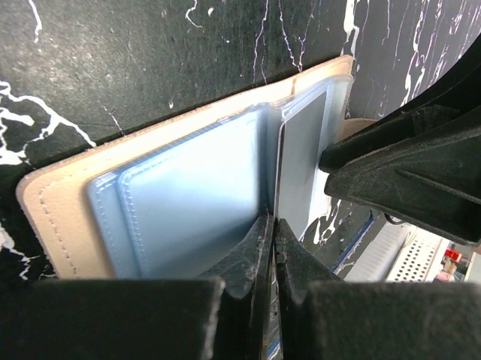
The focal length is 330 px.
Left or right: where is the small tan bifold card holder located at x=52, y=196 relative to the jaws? left
